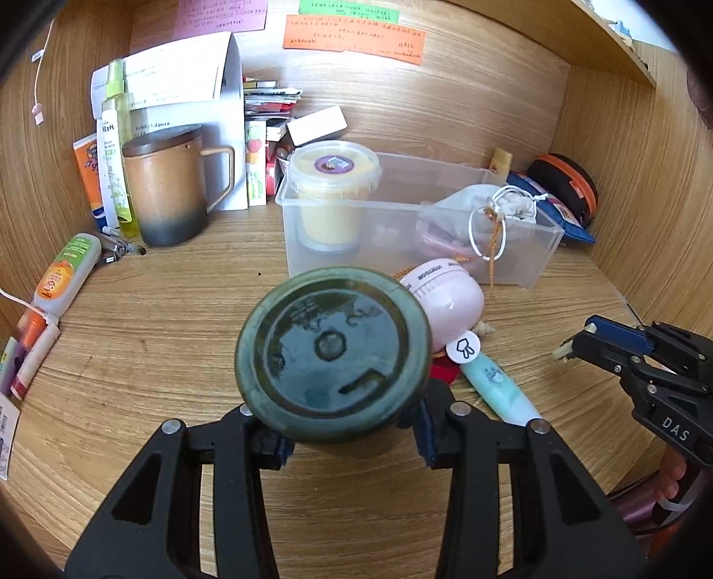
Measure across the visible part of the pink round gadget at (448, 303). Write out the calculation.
True size ≈ 4.6 cm
Opposite edges: (428, 261), (463, 332)
Size in pixels = √((463 - 428)² + (332 - 261)²) = 79 px
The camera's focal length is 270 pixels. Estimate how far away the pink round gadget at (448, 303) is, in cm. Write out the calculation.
Distance from the camera = focal length · true size / size in pixels = 270 · 4.6 / 79 = 15.7 cm
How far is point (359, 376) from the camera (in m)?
0.066
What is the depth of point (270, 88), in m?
0.263
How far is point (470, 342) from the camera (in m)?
0.150
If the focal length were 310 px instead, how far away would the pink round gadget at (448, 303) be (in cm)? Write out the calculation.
Distance from the camera = focal length · true size / size in pixels = 310 · 4.6 / 79 = 18.1 cm
